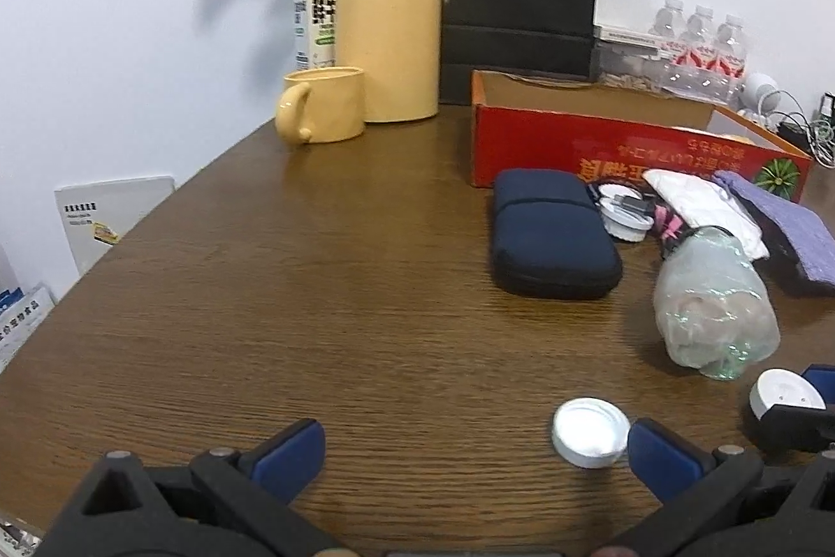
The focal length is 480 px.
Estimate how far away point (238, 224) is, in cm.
32.5
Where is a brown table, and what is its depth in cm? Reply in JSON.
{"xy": [289, 294], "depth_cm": 25.6}
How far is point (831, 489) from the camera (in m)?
0.073
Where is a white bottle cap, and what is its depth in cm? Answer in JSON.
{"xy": [590, 431], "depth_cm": 17.5}
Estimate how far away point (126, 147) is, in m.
0.798
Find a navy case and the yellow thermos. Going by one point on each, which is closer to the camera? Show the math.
Navy case: at (552, 233), depth ≈ 26.9 cm
Yellow thermos: at (391, 13), depth ≈ 48.9 cm
Compare the depths: 26.9 < 48.9
Answer: navy case
